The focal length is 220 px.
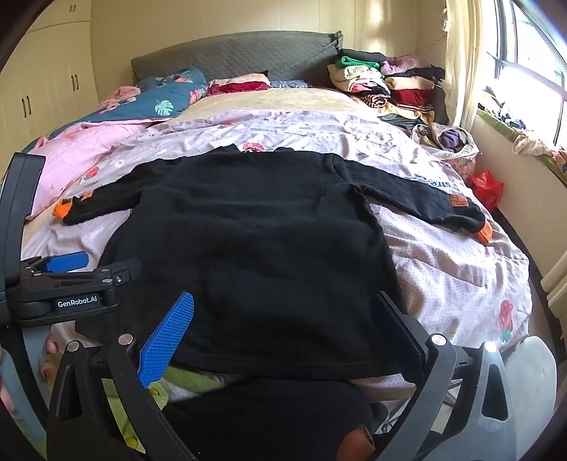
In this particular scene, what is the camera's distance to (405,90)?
1258 mm

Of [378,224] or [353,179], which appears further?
[353,179]

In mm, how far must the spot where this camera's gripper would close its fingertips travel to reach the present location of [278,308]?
100

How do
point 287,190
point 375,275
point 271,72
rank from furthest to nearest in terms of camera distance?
1. point 271,72
2. point 287,190
3. point 375,275

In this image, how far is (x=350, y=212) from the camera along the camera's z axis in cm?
31.8

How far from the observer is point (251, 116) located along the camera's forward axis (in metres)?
0.707

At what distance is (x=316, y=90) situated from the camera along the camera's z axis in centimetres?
143.1

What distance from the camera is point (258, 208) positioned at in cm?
32.8

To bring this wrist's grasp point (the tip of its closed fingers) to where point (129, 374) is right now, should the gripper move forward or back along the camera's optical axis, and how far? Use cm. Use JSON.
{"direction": "back", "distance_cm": 8.5}

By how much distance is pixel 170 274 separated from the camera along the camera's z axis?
245 millimetres

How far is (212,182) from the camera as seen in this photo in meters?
0.391

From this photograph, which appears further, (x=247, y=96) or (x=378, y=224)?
(x=247, y=96)

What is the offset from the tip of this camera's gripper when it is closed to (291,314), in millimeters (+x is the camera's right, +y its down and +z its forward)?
(9, 48, 85)

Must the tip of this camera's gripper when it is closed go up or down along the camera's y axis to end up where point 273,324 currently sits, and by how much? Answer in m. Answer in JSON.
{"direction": "down", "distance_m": 0.057}

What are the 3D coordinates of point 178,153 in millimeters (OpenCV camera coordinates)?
(-288, -218, 525)

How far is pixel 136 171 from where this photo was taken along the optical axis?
0.415 metres

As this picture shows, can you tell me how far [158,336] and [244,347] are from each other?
148 millimetres

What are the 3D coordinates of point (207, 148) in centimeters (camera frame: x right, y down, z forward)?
(-19.8, -22.5, 52.6)

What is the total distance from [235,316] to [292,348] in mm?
68

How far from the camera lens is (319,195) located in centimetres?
35.9

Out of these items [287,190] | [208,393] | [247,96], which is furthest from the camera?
[247,96]

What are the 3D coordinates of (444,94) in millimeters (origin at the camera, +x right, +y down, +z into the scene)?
(1357, -1158, 1147)

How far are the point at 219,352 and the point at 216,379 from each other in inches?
1.64

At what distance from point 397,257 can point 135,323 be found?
1.119ft

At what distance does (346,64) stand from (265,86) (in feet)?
2.291

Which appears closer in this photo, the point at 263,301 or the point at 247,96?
the point at 263,301

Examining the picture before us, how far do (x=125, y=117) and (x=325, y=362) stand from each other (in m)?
1.185
